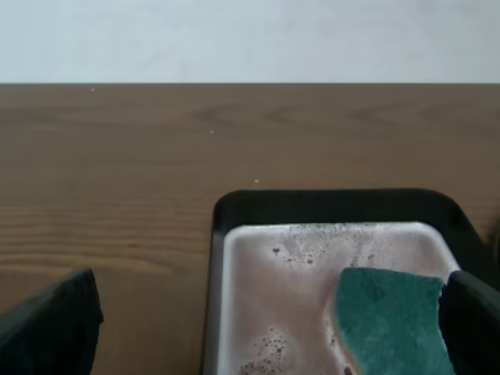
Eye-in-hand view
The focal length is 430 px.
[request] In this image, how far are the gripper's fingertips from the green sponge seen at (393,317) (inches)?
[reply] I'd put it at 7.1 inches.
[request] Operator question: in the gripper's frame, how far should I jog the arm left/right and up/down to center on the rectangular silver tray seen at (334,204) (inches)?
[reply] Move 2.0 inches right and 4.8 inches down.
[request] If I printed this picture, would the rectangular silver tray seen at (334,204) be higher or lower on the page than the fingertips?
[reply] The rectangular silver tray seen at (334,204) is higher in the picture.
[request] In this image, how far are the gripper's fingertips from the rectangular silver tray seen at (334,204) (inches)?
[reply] I'd put it at 9.8 inches.
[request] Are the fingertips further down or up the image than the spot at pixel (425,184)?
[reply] The fingertips are further down in the image.
